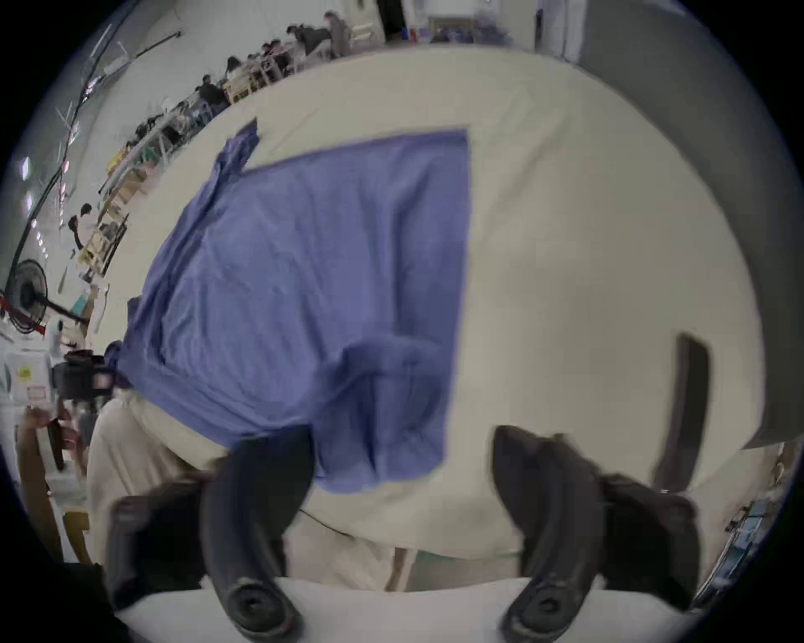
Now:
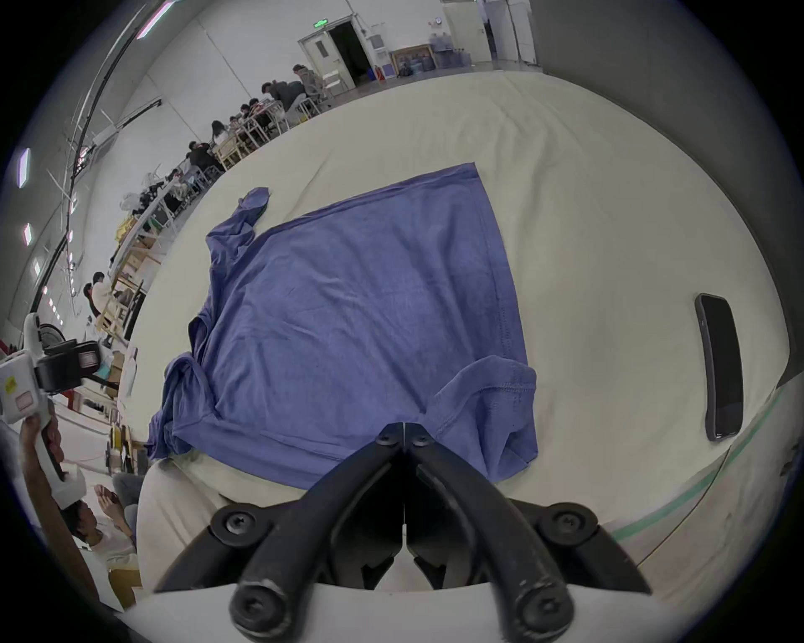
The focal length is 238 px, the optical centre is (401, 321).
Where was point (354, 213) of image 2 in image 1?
[325, 162]
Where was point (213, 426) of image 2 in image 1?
[154, 371]
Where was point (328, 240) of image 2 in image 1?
[291, 188]
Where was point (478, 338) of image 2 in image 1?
[411, 317]
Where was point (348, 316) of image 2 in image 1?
[286, 270]
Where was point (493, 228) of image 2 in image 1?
[465, 198]
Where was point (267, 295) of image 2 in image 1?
[222, 239]
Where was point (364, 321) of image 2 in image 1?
[299, 277]
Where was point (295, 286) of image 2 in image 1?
[247, 232]
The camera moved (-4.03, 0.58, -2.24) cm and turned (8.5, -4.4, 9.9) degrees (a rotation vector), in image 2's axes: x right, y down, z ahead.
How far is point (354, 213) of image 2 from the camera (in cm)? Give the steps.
Match in image 1: (325, 162)
Lens distortion: too large to triangulate
Depth ≈ 29.8 cm
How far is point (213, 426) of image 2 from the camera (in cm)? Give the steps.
Match in image 1: (154, 371)
Lens distortion: too large to triangulate
Depth ≈ 21.6 cm
